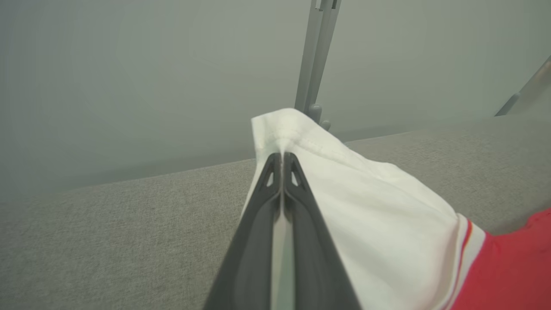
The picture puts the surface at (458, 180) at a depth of 9.4 inches.
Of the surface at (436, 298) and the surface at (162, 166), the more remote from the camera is the surface at (162, 166).
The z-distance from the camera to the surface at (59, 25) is 11.7 inches.
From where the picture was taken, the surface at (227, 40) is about 15.3 inches away.
